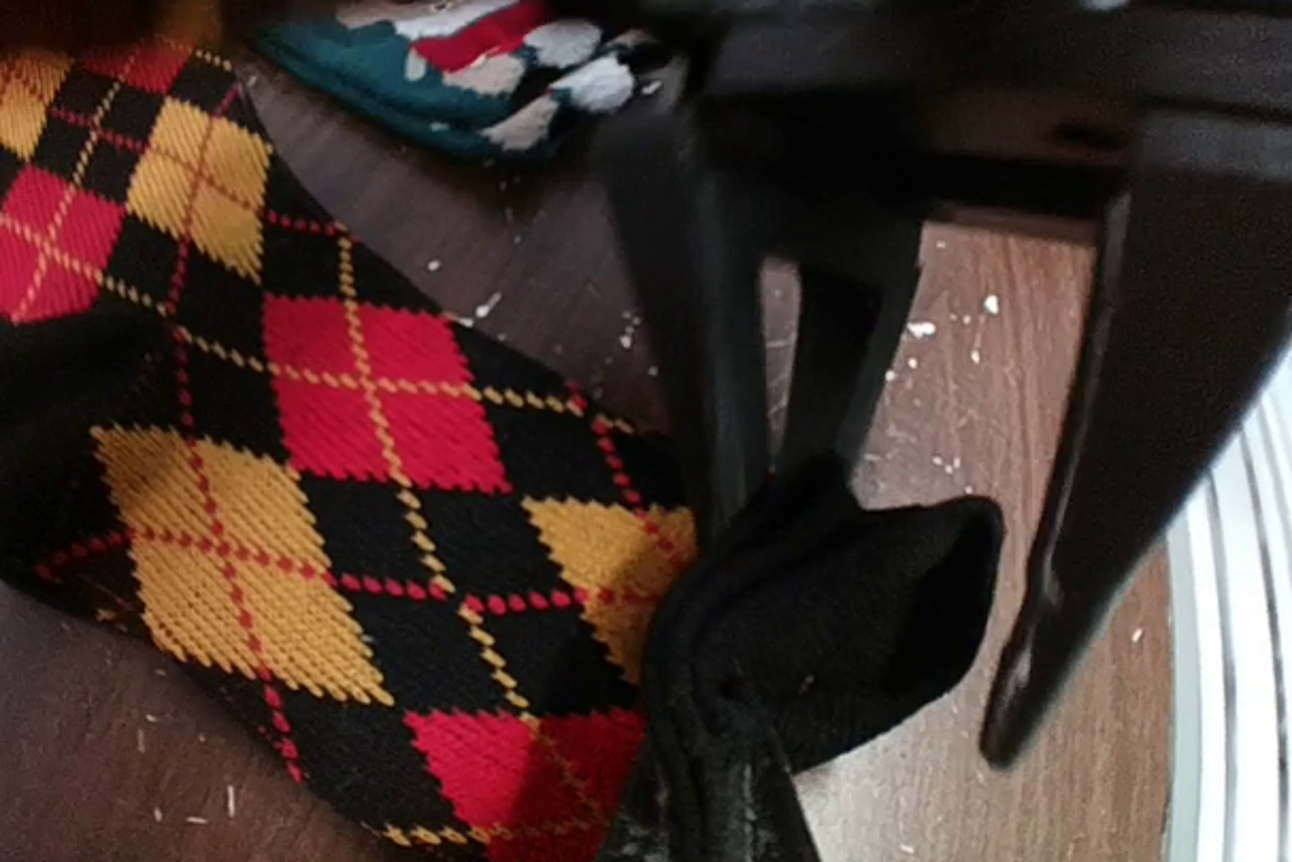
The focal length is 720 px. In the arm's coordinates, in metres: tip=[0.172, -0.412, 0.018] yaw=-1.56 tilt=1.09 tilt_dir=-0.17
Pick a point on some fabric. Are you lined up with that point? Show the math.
Fabric: at (479, 77)
Going straight down, the gripper lands at: (707, 751)
Error right in the image: about -0.060 m
Error up in the image: about 0.137 m
Image right, in the arm's axes = (cos(yaw), sin(yaw)) = (cos(-1.56), sin(-1.56)) = (0.011, -1.000)
Image up, in the arm's axes = (-sin(yaw), cos(yaw)) = (1.000, 0.011)
Move = error right * image right + error up * image up = -0.060 * (0.011, -1.000) + 0.137 * (1.000, 0.011) = (0.136, 0.062) m
New position = tip + move = (0.172, -0.412) + (0.136, 0.062) = (0.308, -0.350) m
Length of the move = sqrt(0.136^2 + 0.062^2) = 0.149 m
Lined up (within 0.02 m)? 0.149 >= 0.02, so no
